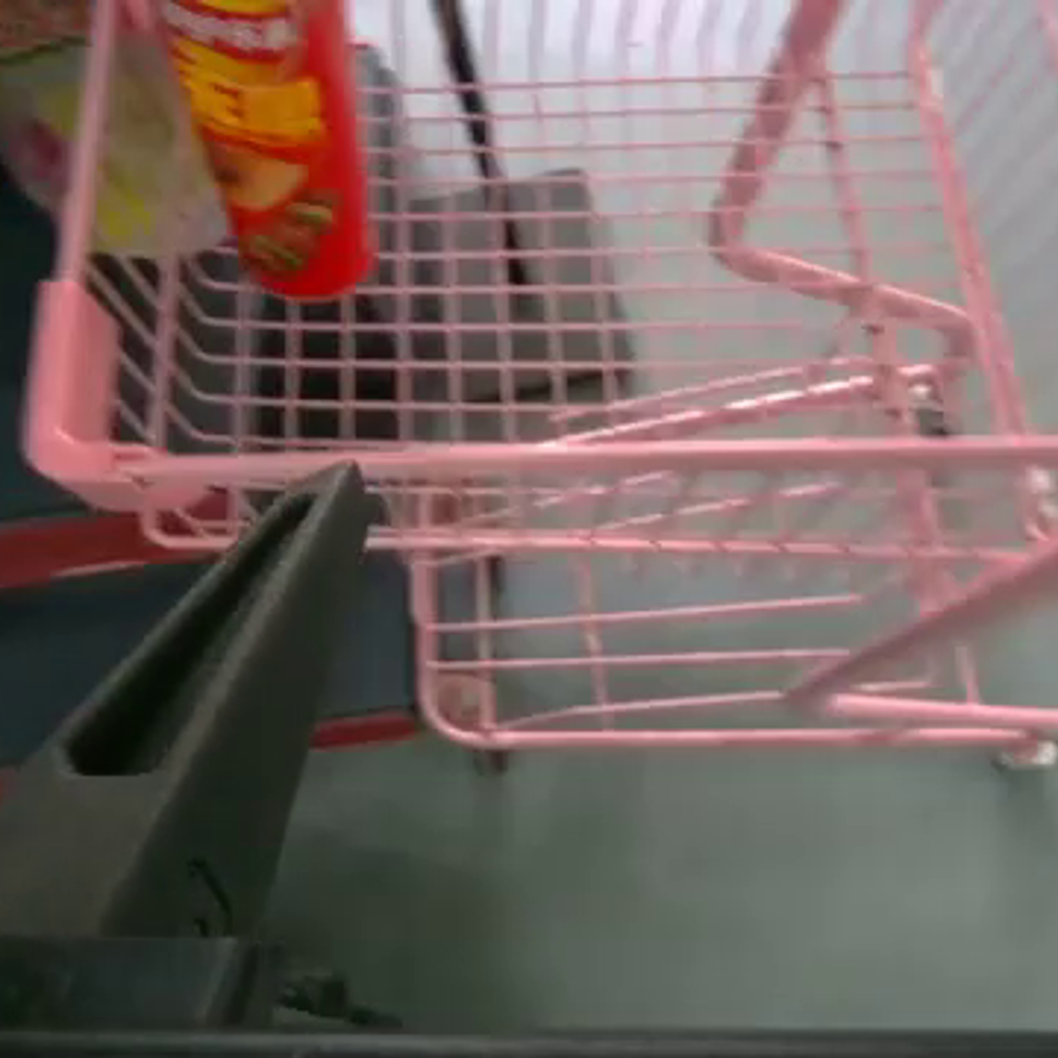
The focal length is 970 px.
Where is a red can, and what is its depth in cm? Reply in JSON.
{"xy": [260, 48], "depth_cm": 33.7}
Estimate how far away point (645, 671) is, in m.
0.977
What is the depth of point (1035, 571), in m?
0.369
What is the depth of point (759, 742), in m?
0.901
